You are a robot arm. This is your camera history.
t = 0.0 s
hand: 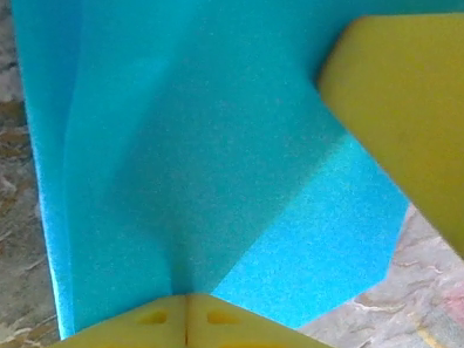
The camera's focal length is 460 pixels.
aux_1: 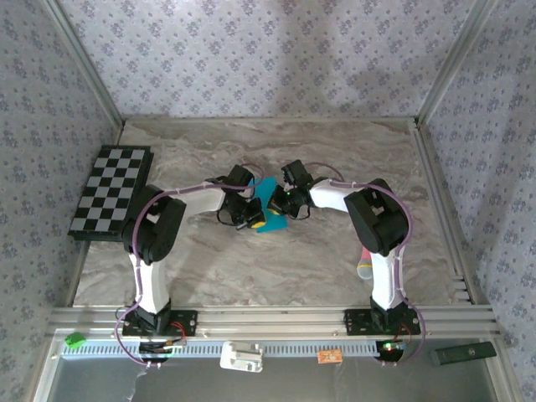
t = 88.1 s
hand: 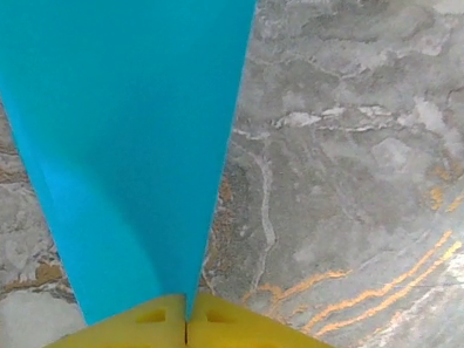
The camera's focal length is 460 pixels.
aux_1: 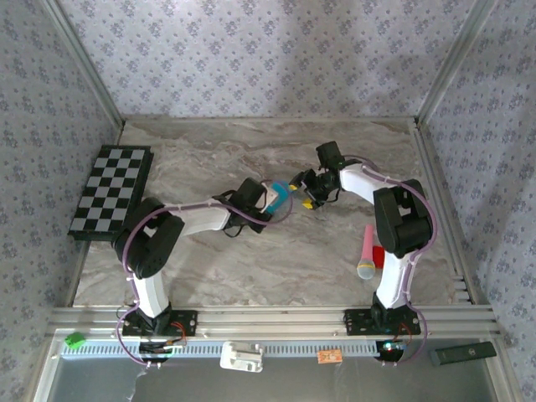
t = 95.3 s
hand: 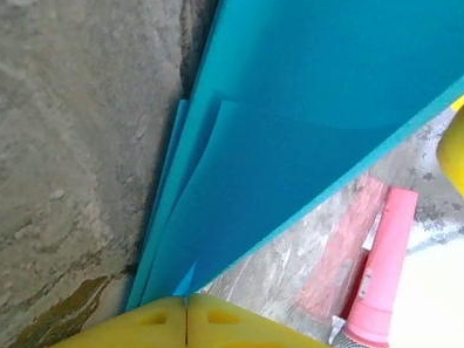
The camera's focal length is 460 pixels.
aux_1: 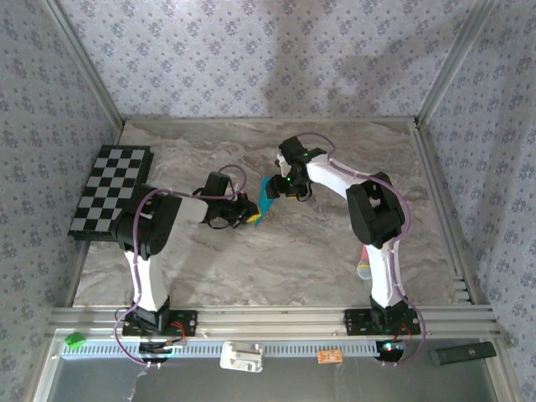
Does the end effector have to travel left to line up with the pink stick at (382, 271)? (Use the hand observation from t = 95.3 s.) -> no
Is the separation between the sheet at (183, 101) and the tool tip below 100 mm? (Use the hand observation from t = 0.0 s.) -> yes
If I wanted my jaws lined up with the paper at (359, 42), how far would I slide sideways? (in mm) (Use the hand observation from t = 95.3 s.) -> The lateral move that lines the hand up with the paper at (359, 42) is 25 mm to the right.
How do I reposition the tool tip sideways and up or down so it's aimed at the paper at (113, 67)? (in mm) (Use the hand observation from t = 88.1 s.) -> To line the gripper up with the paper at (113, 67), it should move 16 mm to the left and 43 mm up.
